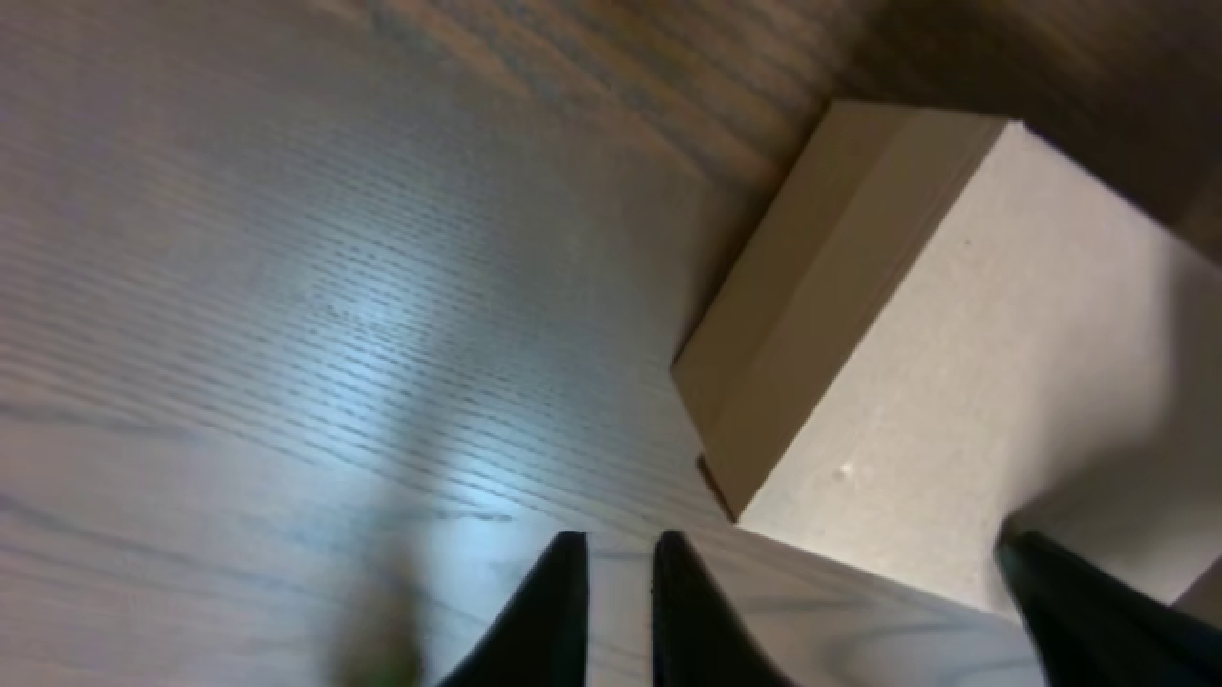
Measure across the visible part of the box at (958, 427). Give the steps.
Real span ≈ 14.3 cm
Endpoints: (905, 583), (1053, 152)
Apparent span = √((1053 − 905)² + (583 − 152)²) = 456 px
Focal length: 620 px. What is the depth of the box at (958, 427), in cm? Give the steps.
Distance = focal length × real span / apparent span = 620 × 14.3 / 456 = 19.4 cm
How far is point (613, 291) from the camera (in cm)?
26.3
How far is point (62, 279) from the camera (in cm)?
22.9
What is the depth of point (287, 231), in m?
0.234
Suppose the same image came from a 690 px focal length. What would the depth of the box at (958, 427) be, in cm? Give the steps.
Distance = focal length × real span / apparent span = 690 × 14.3 / 456 = 21.6 cm
